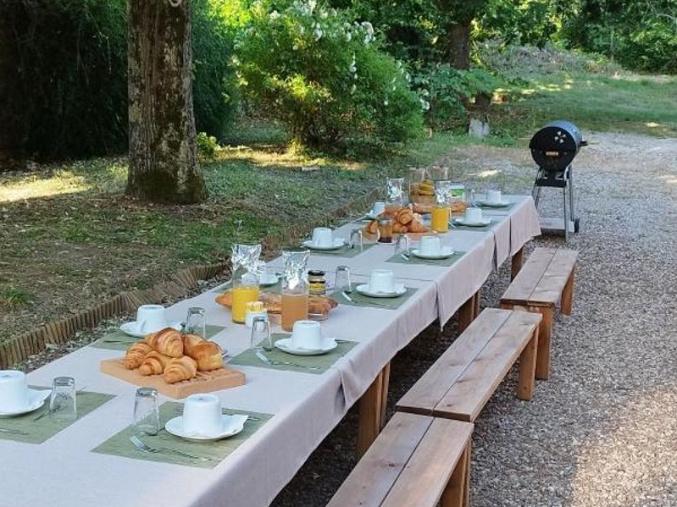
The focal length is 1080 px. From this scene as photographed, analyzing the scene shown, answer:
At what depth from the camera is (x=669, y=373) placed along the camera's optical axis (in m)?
5.39

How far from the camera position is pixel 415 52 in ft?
53.0

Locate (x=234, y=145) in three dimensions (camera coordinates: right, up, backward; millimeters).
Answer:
(-1282, 1333, -13283)

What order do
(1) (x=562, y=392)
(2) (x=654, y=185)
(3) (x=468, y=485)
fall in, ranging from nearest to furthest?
1. (3) (x=468, y=485)
2. (1) (x=562, y=392)
3. (2) (x=654, y=185)

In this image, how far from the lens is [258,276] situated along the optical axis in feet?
12.5

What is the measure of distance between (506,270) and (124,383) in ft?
16.7

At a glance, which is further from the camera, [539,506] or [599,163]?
[599,163]

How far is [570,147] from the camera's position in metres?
8.52

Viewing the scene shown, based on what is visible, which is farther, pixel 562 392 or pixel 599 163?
pixel 599 163

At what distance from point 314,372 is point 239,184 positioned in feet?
23.2

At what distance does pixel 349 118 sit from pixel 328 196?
2388 millimetres

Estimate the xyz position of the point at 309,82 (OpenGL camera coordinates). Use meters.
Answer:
(-0.32, 1.90, -12.00)

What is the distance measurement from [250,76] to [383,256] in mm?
7492

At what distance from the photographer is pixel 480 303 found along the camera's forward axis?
6.34 m

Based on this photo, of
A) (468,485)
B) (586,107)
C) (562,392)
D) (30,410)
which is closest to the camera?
(30,410)

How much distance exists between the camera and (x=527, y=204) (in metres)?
6.70

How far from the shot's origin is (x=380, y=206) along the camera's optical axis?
19.9 ft

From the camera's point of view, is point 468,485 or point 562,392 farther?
point 562,392

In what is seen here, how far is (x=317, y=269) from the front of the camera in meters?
4.39

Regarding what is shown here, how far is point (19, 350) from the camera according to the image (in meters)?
5.13

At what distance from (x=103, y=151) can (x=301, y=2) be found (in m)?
2.72

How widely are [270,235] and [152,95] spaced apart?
5.07 ft

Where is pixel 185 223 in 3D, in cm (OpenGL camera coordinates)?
(-115, 22, -811)
